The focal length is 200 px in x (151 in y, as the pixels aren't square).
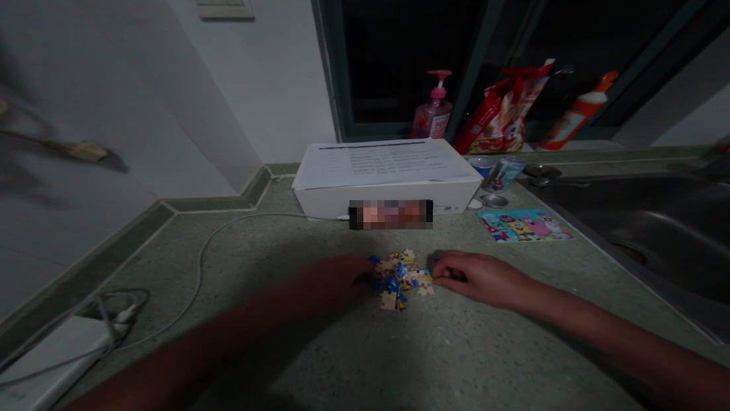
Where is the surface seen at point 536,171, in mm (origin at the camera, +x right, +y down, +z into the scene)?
(490, -128, 567)

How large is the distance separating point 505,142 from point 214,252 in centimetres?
73.6

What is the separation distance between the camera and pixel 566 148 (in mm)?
648

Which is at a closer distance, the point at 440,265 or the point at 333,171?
the point at 440,265

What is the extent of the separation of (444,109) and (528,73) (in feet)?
0.599

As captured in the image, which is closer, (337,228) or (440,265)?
(440,265)

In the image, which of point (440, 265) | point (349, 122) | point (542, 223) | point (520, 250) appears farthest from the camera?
point (349, 122)

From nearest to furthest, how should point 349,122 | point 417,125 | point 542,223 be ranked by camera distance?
point 542,223, point 417,125, point 349,122

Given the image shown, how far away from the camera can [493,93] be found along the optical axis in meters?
0.485

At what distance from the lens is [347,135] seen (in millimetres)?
625

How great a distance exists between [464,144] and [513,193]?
9.02 inches

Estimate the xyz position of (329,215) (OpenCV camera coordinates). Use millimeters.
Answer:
(-72, 27, 416)

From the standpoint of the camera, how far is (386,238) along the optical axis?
40.5 cm

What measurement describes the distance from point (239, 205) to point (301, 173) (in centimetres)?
20.4

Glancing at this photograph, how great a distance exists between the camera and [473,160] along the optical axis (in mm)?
431

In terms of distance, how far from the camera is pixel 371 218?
404mm

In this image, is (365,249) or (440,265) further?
(365,249)

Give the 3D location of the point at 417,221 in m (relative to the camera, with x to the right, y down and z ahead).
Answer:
(0.104, 0.043, 0.407)

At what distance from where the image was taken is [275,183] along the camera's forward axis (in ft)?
1.928

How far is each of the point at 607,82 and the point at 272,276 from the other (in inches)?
35.69

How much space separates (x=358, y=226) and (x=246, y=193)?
11.53 inches

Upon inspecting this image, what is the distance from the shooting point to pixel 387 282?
32.8cm

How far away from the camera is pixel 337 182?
0.371 meters
